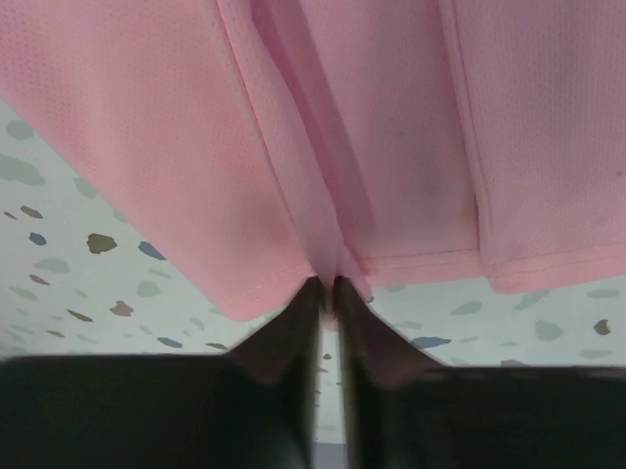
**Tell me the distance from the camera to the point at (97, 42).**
111 mm

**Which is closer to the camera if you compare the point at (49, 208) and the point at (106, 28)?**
The point at (106, 28)

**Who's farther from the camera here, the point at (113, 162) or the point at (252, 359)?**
The point at (113, 162)

